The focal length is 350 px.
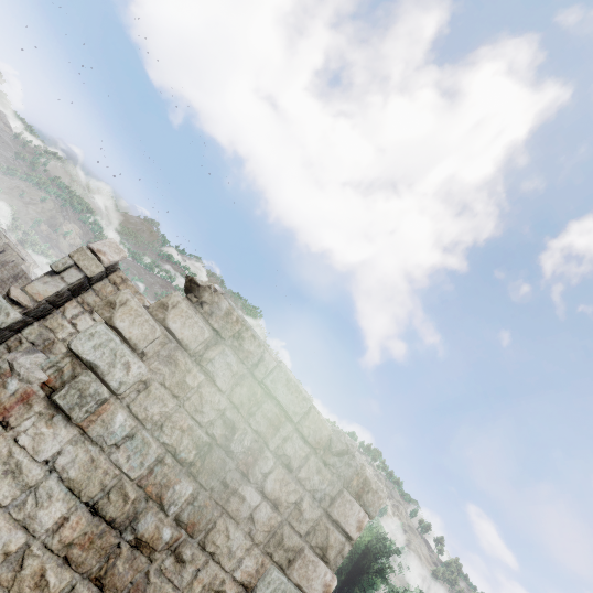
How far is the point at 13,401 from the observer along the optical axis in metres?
3.40

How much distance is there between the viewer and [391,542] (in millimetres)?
39816

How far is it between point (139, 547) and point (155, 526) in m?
0.23

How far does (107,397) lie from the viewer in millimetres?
3659

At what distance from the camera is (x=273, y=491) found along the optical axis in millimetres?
4406

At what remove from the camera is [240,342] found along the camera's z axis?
4.46 m

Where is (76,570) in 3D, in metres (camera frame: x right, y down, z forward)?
(-2.12, 2.66, 3.43)

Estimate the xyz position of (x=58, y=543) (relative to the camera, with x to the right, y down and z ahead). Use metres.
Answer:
(-2.26, 2.37, 3.40)

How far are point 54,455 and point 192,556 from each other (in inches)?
72.4

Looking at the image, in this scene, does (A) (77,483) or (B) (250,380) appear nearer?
(A) (77,483)

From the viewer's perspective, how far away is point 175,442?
13.0ft

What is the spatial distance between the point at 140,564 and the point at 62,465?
4.37 feet

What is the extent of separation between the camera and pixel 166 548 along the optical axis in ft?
12.5

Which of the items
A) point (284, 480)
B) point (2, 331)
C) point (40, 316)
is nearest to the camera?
point (284, 480)

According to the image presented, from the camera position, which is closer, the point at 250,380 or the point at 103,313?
the point at 103,313

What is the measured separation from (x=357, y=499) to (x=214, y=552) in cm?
204

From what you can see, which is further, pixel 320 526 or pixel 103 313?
pixel 320 526

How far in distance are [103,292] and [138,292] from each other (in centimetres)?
77

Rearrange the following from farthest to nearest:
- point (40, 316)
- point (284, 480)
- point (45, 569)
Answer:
1. point (40, 316)
2. point (284, 480)
3. point (45, 569)

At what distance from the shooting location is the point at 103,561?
11.6ft

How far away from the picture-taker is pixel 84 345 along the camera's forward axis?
3640 millimetres

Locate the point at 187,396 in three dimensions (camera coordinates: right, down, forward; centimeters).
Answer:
(-125, 117, 409)

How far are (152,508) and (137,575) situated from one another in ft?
2.11
